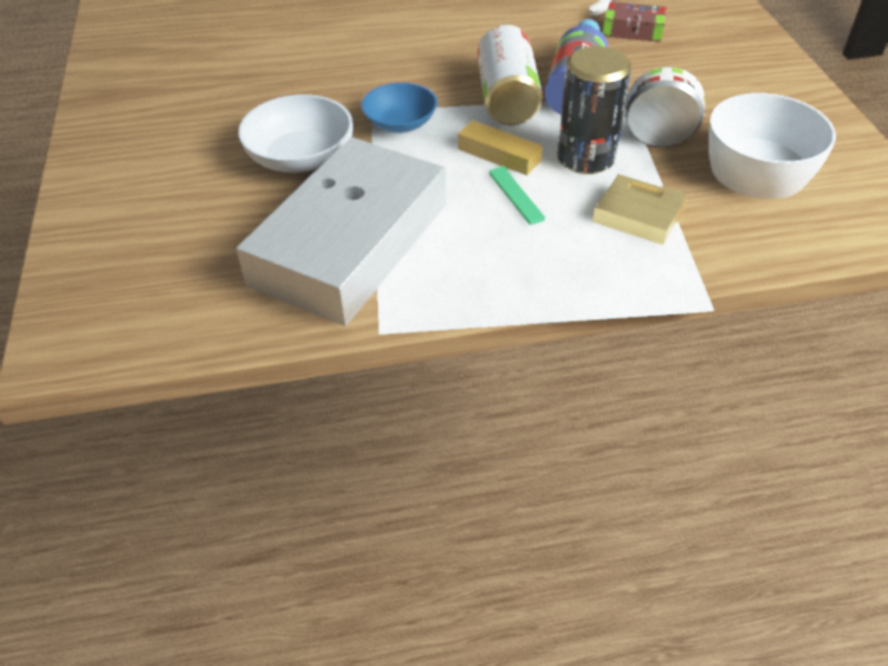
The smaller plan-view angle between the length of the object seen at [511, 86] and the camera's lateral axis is 87°.
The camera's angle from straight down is 42°.
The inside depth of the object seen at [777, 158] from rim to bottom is 5.1 cm.
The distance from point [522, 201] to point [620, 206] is 10.3 cm.
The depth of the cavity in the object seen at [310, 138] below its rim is 3.2 cm.
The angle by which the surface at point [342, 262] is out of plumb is 90°.
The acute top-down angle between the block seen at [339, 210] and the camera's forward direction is 29°.
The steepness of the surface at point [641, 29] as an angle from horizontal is 90°.
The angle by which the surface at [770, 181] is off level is 78°.
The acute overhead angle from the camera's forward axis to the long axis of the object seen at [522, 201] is 23°.
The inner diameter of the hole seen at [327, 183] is 1.7 cm.
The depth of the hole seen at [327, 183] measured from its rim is 1.1 cm.
